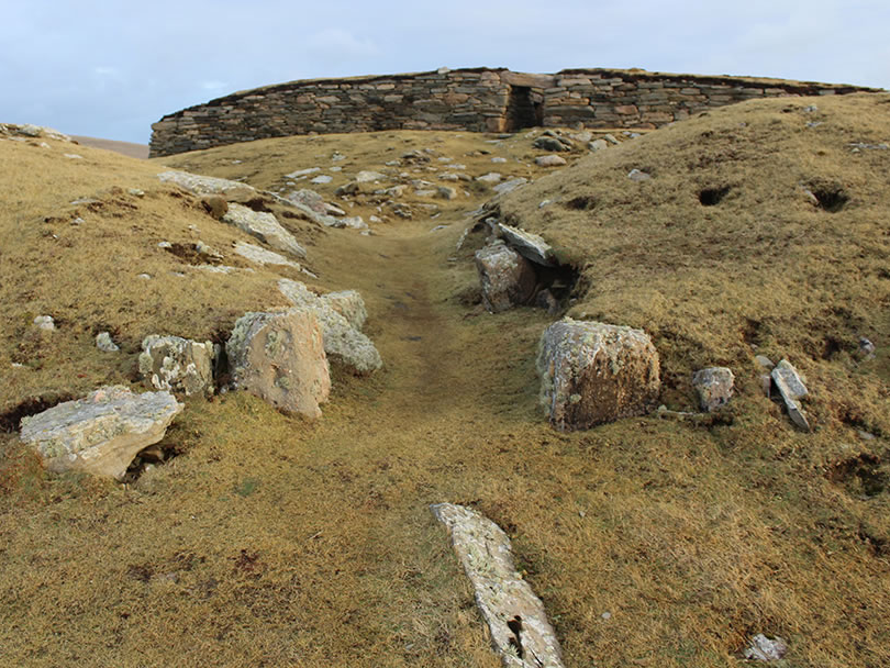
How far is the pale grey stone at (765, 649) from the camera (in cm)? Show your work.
Edge pixels: (748, 645), (785, 653)
Real size ≈ 21.9 cm
Size in pixels = √((785 - 748)² + (653 - 645)²) = 38 px
Focal length ≈ 620 px
Distance from the camera = focal length × real size / size in pixels = 620 × 21.9 / 38 = 357.3 cm
